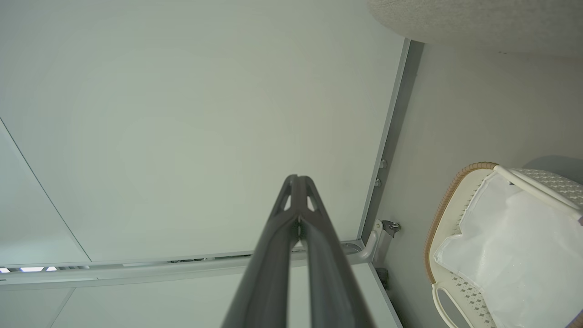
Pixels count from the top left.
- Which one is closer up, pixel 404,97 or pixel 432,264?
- pixel 432,264
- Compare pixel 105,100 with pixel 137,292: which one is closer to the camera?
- pixel 105,100
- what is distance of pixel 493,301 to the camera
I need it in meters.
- 0.409 m
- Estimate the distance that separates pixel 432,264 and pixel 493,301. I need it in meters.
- 0.117 m
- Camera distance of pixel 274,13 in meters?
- 0.568 m
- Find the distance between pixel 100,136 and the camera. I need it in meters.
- 0.655 m
